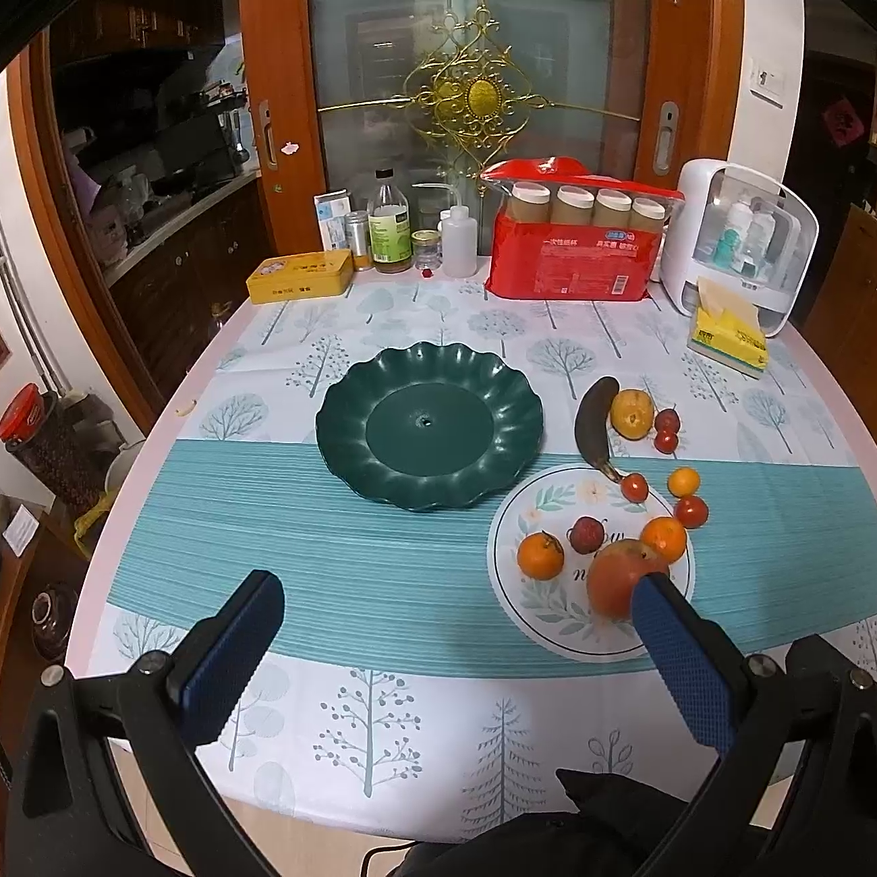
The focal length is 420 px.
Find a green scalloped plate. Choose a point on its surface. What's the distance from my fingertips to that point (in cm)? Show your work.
Where the fingertips would meet: at (452, 566), depth: about 13.1 cm
Green scalloped plate: at (423, 428), depth: about 45.0 cm
Ahead = object depth - fingertip depth = 45.0 - 13.1 = 31.9 cm
Right of the fingertips: about -3.2 cm
Down from the fingertips: about -6.7 cm
Distance = sqrt(ahead^2 + right^2 + down^2) = sqrt(31.9^2 + (-3.2)^2 + (-6.7)^2) = 32.8 cm
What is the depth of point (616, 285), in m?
0.620
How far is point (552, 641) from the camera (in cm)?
31.0
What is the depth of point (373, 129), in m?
0.583
